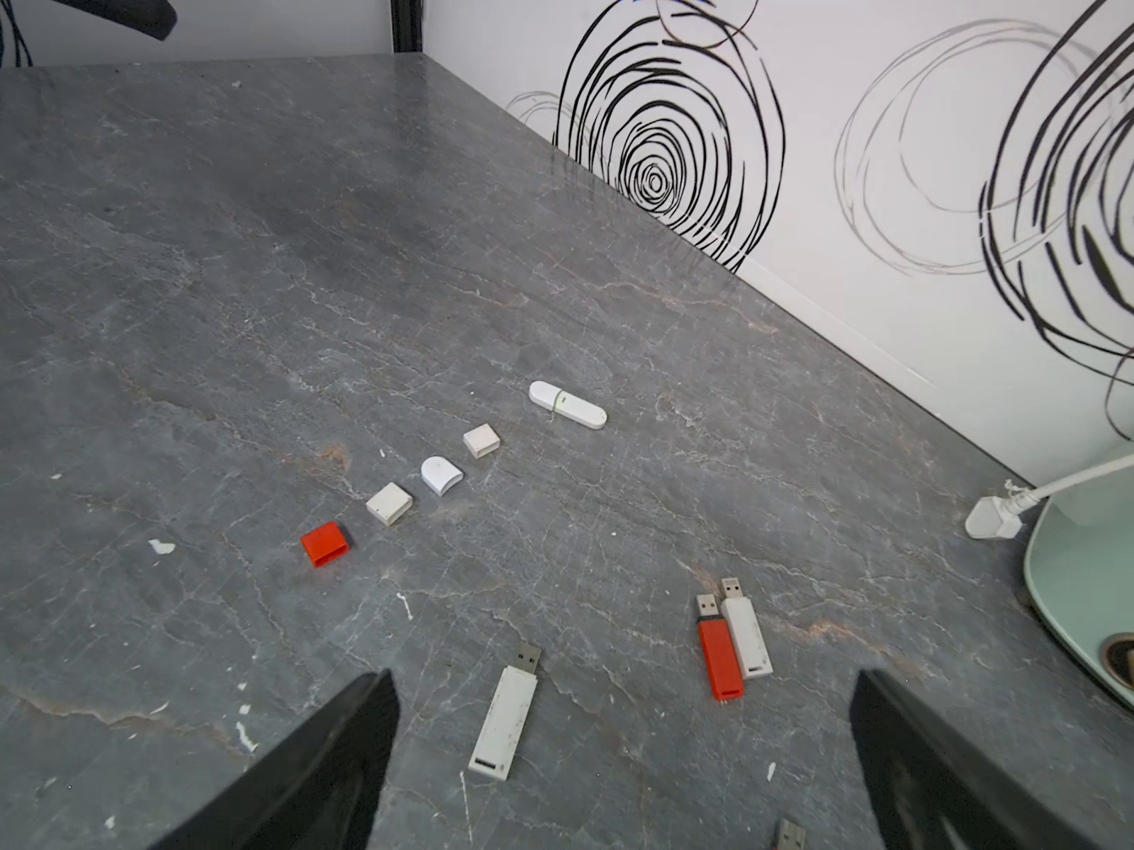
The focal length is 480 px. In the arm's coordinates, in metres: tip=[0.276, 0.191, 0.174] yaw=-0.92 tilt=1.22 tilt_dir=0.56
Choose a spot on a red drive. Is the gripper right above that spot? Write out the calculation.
Red drive: pixel (721, 662)
Spot straight below the gripper: (538, 803)
Error right in the picture ≈ 0.094 m
Error up in the picture ≈ 0.063 m
Picture right, in the arm's axes = (cos(yaw), sin(yaw)) = (cos(-0.92), sin(-0.92)) = (0.606, -0.796)
Picture up, in the arm's axes = (-sin(yaw), cos(yaw)) = (0.796, 0.606)
Move = error right * picture right + error up * picture up = 0.094 * (0.606, -0.796) + 0.063 * (0.796, 0.606) = (0.107, -0.037) m
Target = tip + move = (0.276, 0.191) + (0.107, -0.037) = (0.383, 0.154) m
Length of the move = sqrt(0.107^2 + (-0.037)^2) = 0.113 m
Lined up (within 0.02 m)? 0.113 >= 0.02, so no
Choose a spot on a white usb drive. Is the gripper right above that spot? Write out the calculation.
White usb drive: pixel (495, 751)
Spot straight below the gripper: (538, 803)
Error right in the picture ≈ -0.022 m
Error up in the picture ≈ 0.017 m
Picture right, in the arm's axes = (cos(yaw), sin(yaw)) = (cos(-0.92), sin(-0.92)) = (0.606, -0.796)
Picture up, in the arm's axes = (-sin(yaw), cos(yaw)) = (0.796, 0.606)
Move = error right * picture right + error up * picture up = -0.022 * (0.606, -0.796) + 0.017 * (0.796, 0.606) = (0.000, 0.028) m
Target = tip + move = (0.276, 0.191) + (0.000, 0.028) = (0.276, 0.219) m
Length of the move = sqrt(0.000^2 + 0.028^2) = 0.028 m
Lined up (within 0.02 m)? 0.028 >= 0.02, so no
